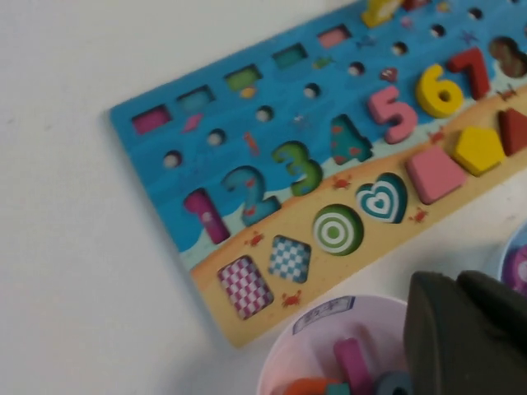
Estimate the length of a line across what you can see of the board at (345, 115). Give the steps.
Real span ≈ 17.6 cm
Opposite edges: (300, 25), (407, 239)
Span in pixels = √((407 − 300)² + (239 − 25)²) = 239 px
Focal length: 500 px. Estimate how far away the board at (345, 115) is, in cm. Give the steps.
Distance from the camera = focal length × real span / span in pixels = 500 × 17.6 / 239 = 36.8 cm
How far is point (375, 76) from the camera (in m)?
0.365
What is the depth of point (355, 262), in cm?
31.7
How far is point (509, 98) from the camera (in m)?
0.370
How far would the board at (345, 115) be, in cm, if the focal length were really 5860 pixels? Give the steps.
Distance from the camera = focal length × real span / span in pixels = 5860 × 17.6 / 239 = 431.5 cm
